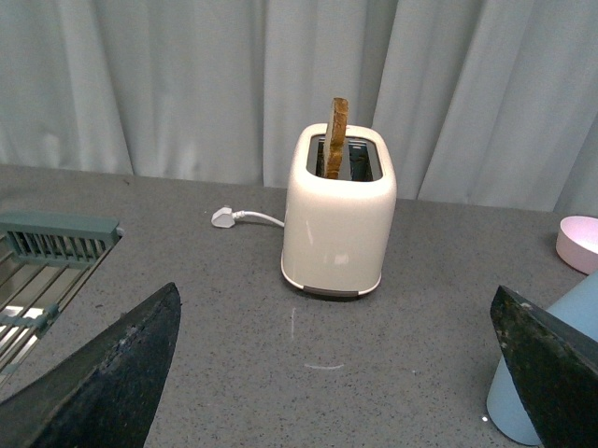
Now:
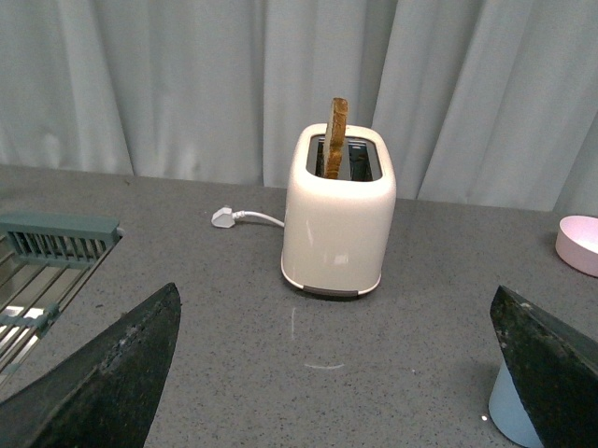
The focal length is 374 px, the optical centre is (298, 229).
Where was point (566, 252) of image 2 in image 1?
[567, 252]
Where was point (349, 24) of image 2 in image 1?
[350, 24]
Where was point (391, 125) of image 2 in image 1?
[391, 125]
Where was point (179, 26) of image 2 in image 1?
[179, 26]
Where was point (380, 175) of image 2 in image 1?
[381, 175]
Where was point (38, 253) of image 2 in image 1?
[38, 253]
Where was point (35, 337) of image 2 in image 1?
[35, 337]
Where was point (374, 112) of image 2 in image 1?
[374, 112]
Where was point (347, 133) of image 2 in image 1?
[347, 132]
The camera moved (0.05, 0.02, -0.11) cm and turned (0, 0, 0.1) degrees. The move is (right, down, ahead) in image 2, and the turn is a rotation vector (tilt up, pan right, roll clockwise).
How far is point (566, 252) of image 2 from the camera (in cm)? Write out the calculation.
In image 1: (567, 252)
Lens distortion: small
Corrected for the turn = (567, 252) rotated by (0, 0, -0.1) degrees = (567, 252)
Shift in x = 567 - 566 = 1 px, too small to triangulate
Depth by eye ≈ 57.6 cm
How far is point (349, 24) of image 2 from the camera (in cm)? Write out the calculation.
In image 1: (350, 24)
Lens distortion: small
Corrected for the turn = (350, 24) rotated by (0, 0, -0.1) degrees = (350, 24)
Shift in x = 350 - 349 = 1 px, too small to triangulate
Depth by eye ≈ 57.7 cm
